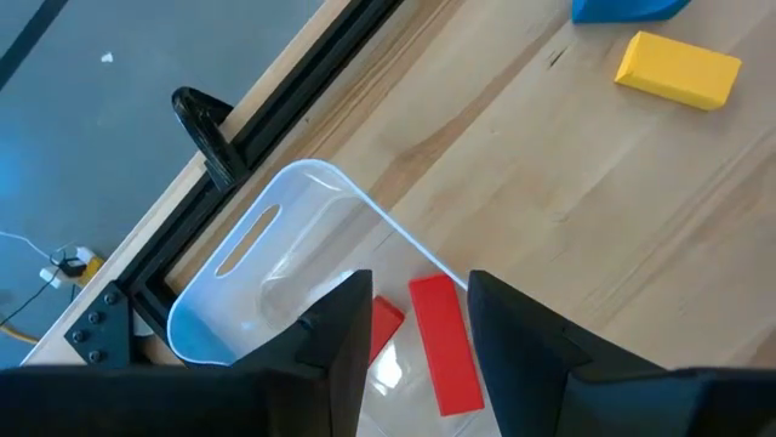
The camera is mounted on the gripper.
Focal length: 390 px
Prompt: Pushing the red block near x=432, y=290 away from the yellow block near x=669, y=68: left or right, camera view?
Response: left

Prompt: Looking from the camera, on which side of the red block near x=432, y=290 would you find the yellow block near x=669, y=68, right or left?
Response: right

